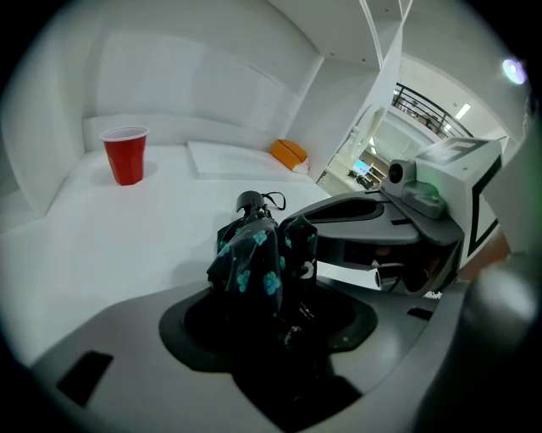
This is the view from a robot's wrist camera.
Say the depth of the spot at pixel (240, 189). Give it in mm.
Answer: 256 mm.
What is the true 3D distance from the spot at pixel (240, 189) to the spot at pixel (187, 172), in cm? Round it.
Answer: 12 cm.
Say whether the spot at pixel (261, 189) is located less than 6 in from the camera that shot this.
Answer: No.
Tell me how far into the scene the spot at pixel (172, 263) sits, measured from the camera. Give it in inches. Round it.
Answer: 4 in.
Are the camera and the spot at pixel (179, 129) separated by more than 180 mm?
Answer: Yes.
